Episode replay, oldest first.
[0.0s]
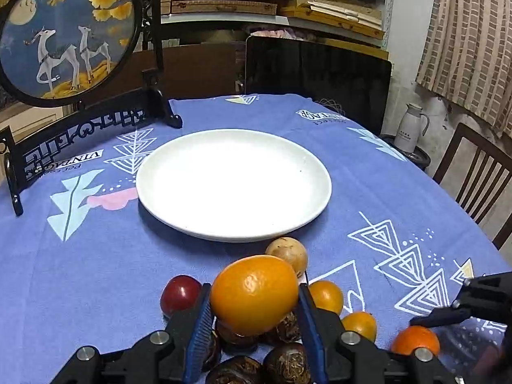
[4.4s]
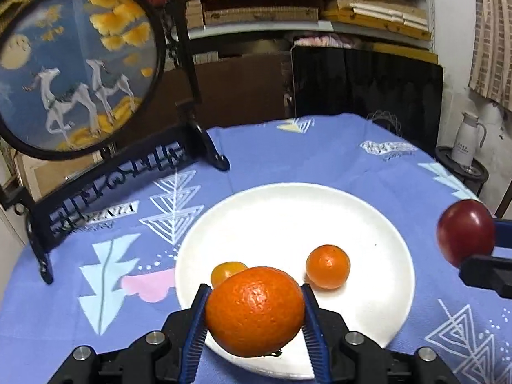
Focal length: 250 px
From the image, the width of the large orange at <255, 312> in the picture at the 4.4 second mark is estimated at forty-one millimetres.
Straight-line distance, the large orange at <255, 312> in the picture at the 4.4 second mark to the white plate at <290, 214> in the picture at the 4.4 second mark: two hundred fifty-seven millimetres.
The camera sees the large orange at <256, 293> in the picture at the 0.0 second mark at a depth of ninety-five millimetres.
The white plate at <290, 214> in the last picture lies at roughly three hundred thirty-six millimetres from the camera.
